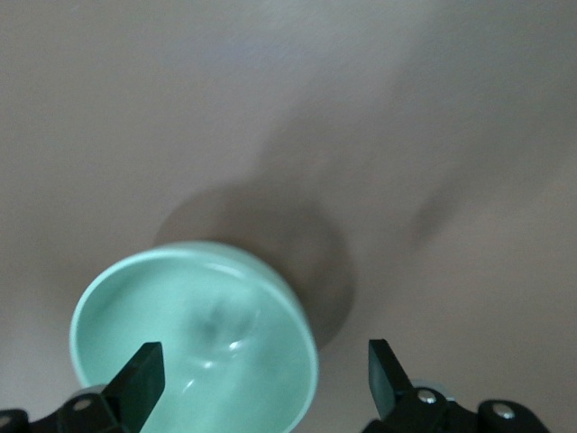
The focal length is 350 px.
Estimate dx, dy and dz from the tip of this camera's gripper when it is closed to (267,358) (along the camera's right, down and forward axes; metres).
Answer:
(-0.004, 0.028, 0.054)

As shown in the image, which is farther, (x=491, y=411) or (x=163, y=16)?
(x=163, y=16)

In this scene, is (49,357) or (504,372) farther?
(49,357)

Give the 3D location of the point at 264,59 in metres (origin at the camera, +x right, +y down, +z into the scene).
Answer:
(-0.014, -0.085, 0.187)

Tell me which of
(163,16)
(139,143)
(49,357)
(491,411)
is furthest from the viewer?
(49,357)

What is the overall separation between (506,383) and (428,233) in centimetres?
12.3

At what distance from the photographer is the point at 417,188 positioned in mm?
201

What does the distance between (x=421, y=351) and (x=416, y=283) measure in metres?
0.050

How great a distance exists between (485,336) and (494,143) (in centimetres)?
12.3

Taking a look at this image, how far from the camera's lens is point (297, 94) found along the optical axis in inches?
7.52

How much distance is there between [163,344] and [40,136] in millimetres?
148

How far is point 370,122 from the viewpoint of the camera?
0.631 feet

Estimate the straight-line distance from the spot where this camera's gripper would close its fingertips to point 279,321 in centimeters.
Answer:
4.9

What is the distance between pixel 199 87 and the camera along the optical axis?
0.194 meters

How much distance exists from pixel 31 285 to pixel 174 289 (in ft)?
0.367

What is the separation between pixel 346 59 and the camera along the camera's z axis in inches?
7.23

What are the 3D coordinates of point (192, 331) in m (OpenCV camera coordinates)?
(-0.063, 0.073, 0.224)

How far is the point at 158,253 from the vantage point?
17.3cm

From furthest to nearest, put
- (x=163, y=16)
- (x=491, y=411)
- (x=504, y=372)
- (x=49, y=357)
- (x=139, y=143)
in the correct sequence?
(x=49, y=357) → (x=504, y=372) → (x=139, y=143) → (x=163, y=16) → (x=491, y=411)

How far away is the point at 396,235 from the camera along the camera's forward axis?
0.210m

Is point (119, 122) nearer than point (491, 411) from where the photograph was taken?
No

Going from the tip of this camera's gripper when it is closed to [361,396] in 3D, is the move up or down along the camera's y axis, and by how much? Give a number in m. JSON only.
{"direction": "down", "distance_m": 0.067}

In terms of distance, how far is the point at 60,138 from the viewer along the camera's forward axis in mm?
208

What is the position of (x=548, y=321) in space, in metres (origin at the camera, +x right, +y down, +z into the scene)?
(0.162, 0.065, 0.217)

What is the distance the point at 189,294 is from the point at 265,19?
16.4cm

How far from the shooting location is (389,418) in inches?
3.53

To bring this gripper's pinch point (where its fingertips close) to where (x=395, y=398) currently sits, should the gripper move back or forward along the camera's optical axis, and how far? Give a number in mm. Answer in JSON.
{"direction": "back", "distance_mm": 52}
